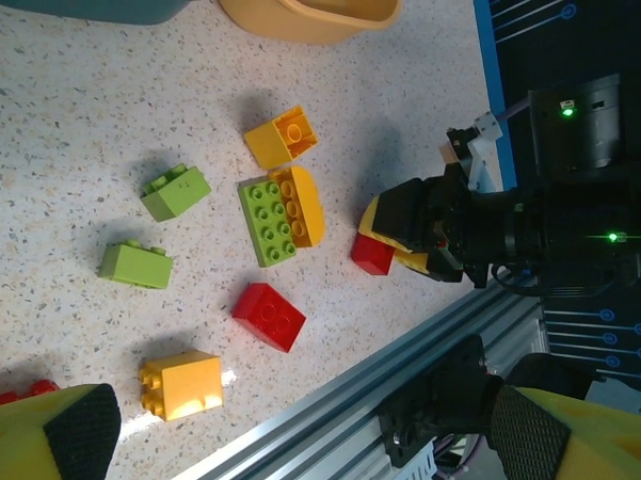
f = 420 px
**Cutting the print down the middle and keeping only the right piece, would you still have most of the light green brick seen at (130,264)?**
no

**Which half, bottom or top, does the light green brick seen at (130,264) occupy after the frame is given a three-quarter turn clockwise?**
bottom

